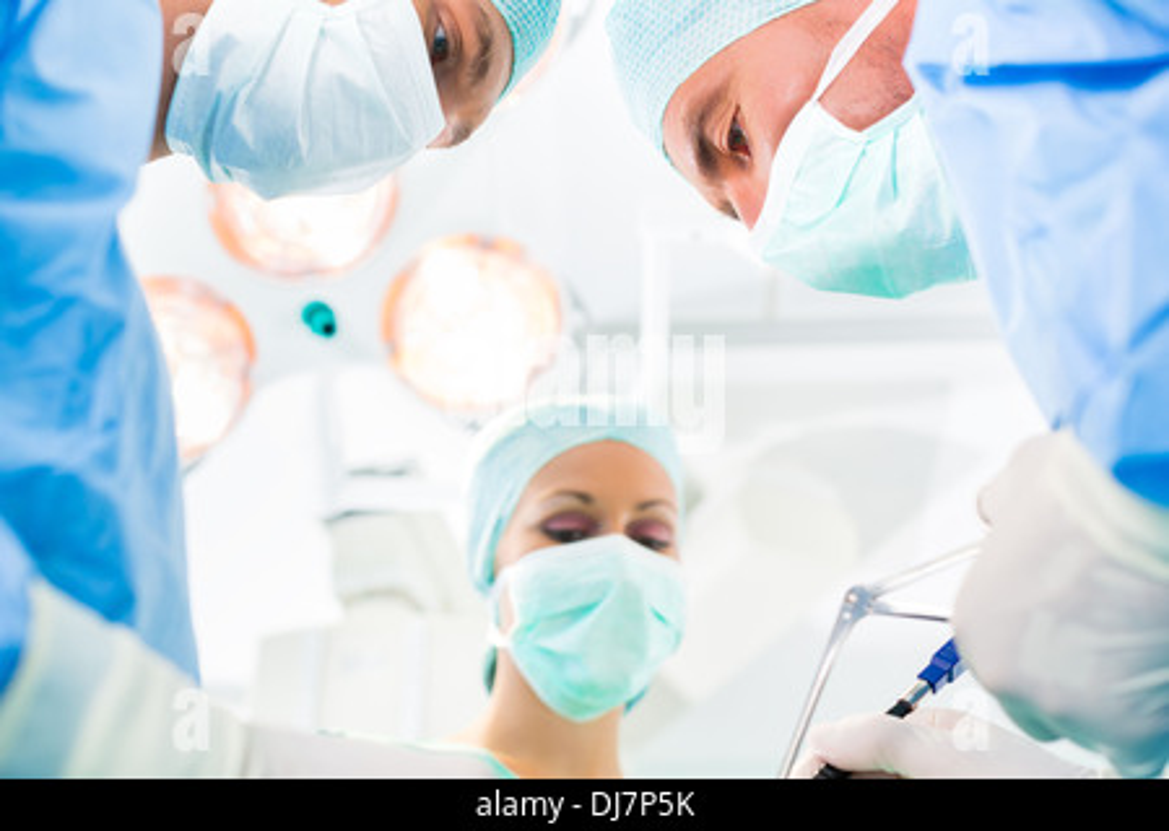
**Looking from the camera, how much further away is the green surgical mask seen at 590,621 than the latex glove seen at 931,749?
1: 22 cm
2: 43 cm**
2: 43 cm

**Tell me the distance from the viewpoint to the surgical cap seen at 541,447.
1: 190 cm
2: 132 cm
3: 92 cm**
2: 132 cm

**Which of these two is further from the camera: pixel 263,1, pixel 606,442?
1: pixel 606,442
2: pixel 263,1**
1: pixel 606,442

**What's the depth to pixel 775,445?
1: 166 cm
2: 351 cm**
1: 166 cm

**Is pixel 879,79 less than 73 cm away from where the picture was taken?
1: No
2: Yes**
1: No

